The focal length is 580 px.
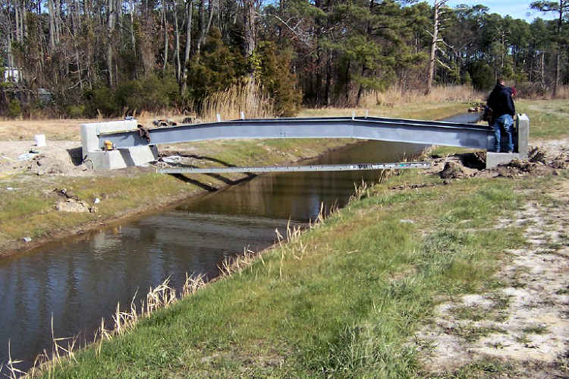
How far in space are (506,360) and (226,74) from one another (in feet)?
71.1

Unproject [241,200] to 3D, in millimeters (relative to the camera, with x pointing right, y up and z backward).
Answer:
(-1149, -305, -15625)

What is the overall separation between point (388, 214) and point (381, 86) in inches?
1150

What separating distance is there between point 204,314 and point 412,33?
3821cm

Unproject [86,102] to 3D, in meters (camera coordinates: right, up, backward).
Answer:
(-9.78, 4.30, -28.75)

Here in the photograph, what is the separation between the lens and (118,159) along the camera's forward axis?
16.3 m

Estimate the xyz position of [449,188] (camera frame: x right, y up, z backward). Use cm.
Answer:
(331, 2, -1168)

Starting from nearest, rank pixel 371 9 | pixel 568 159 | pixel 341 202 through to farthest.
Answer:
1. pixel 568 159
2. pixel 341 202
3. pixel 371 9

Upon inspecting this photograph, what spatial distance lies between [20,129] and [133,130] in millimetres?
7319

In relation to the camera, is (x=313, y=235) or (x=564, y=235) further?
(x=313, y=235)

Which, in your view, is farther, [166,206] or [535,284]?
[166,206]

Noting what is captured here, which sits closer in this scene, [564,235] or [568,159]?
[564,235]

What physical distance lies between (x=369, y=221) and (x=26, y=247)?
6675 millimetres

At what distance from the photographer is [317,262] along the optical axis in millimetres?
7715

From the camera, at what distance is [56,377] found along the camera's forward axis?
532 cm

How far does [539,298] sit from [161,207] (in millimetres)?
10643

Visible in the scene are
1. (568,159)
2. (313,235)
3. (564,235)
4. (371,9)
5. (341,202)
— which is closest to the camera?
(564,235)

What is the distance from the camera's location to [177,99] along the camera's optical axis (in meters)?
28.1

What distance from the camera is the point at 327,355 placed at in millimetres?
5066

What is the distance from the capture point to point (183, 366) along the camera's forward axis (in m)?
5.22

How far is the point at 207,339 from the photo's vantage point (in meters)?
5.67

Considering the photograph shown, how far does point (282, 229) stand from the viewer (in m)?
12.6

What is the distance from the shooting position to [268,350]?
5.38m
